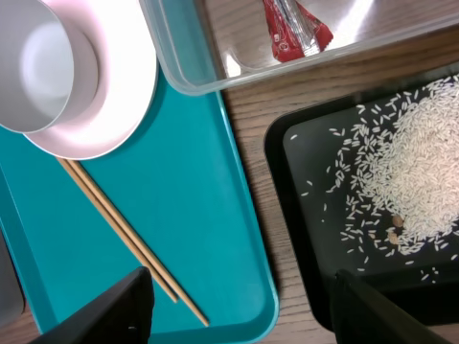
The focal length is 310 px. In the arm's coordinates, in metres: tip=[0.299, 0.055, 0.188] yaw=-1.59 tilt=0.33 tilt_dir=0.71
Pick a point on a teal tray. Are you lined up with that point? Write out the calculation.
Teal tray: pixel (170, 177)
Where the gripper would land: (289, 172)
Error right in the picture: about -0.119 m
Error up in the picture: about -0.011 m
Picture right, in the arm's axes = (cos(yaw), sin(yaw)) = (cos(-1.59), sin(-1.59)) = (-0.019, -1.000)
Picture up, in the arm's axes = (-sin(yaw), cos(yaw)) = (1.000, -0.019)
Move = error right * picture right + error up * picture up = -0.119 * (-0.019, -1.000) + (-0.011) * (1.000, -0.019) = (-0.009, 0.119) m
Goal = tip + move = (0.299, 0.055) + (-0.009, 0.119) = (0.290, 0.174) m
Distance to move = sqrt((-0.009)^2 + 0.119^2) = 0.119 m
Lined up (within 0.02 m)? 0.119 >= 0.02, so no
